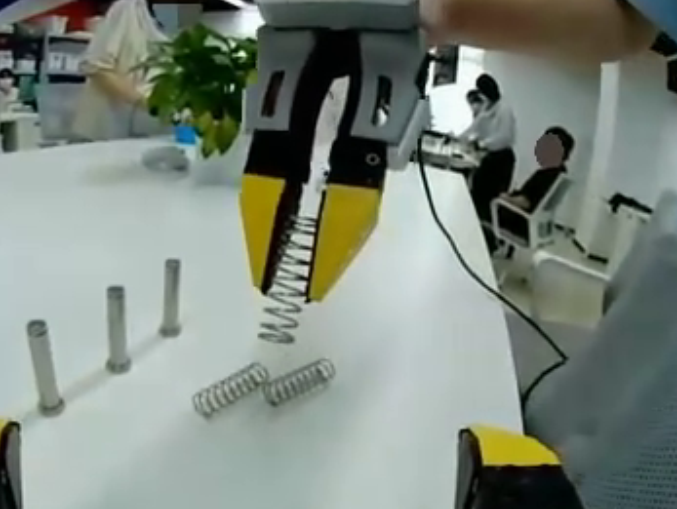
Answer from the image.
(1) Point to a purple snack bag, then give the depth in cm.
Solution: There isn't a purple snack bag in this view.
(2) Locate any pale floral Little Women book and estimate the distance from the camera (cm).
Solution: This photo doesn't show any pale floral Little Women book.
